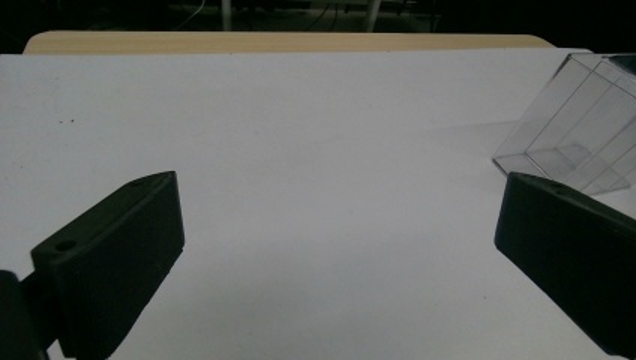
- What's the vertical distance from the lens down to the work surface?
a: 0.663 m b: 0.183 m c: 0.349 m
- b
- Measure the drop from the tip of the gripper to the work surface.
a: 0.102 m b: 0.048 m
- a
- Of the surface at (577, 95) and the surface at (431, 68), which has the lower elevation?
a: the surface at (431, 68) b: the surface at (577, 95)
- a
